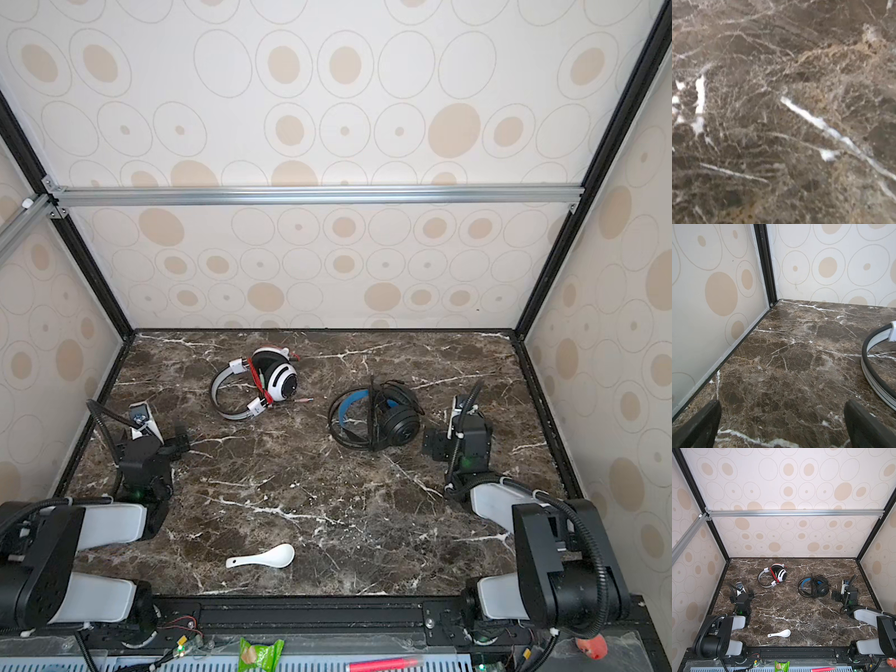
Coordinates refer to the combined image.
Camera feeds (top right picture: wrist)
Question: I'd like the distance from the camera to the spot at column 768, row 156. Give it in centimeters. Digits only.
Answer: 18.3

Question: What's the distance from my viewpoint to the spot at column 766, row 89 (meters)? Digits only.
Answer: 0.201

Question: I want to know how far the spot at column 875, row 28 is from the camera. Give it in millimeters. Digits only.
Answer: 246

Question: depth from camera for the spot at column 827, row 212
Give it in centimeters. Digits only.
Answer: 18.1

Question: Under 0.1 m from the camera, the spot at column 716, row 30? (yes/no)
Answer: No.

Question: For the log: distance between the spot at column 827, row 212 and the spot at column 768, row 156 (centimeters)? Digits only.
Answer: 4.0

